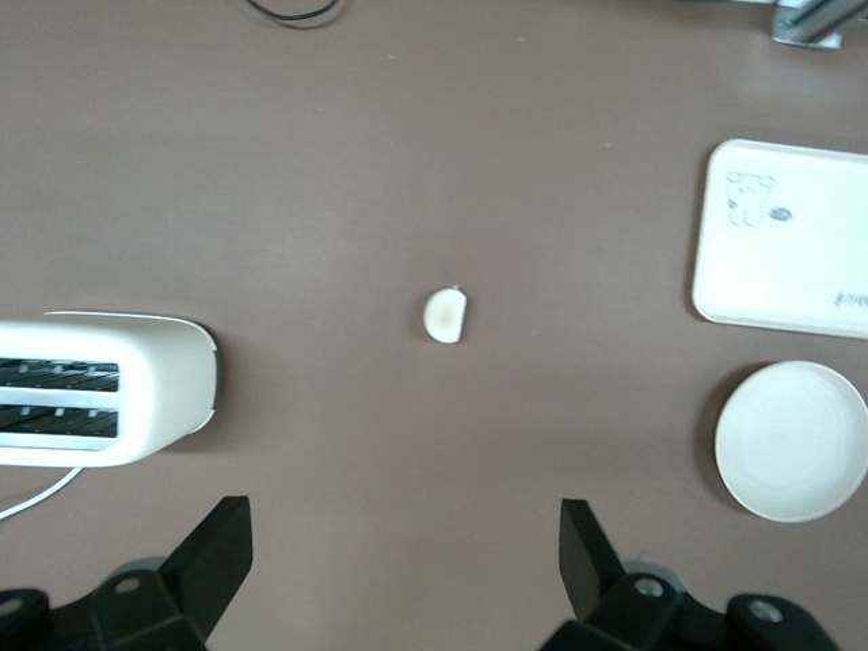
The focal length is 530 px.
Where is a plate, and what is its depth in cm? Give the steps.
Location: (791, 444)
Edge pixels: (791, 361), (791, 521)
Span in the image = 521 - 361 = 160 px
Actual span ≈ 20.1 cm
Depth = focal length · actual span / span in the image = 530 · 20.1 / 160 = 66.6 cm
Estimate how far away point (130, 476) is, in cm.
62.2
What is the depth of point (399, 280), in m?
0.626
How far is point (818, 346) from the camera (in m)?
0.658
